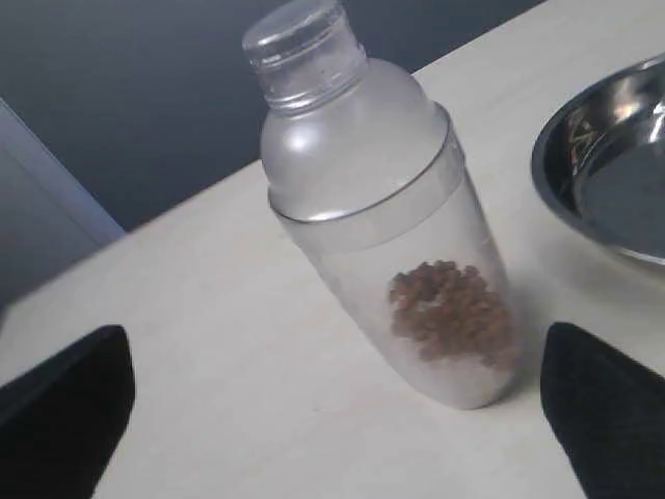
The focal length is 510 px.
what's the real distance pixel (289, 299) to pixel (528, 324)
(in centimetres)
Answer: Best guess: 19cm.
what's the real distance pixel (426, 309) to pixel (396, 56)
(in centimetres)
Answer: Best guess: 82cm.
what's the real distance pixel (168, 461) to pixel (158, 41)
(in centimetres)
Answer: Best guess: 71cm.
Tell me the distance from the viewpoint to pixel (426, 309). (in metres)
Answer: 0.23m.
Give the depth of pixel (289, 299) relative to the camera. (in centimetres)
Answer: Estimated at 42cm.
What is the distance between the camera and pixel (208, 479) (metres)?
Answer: That's 0.32m.
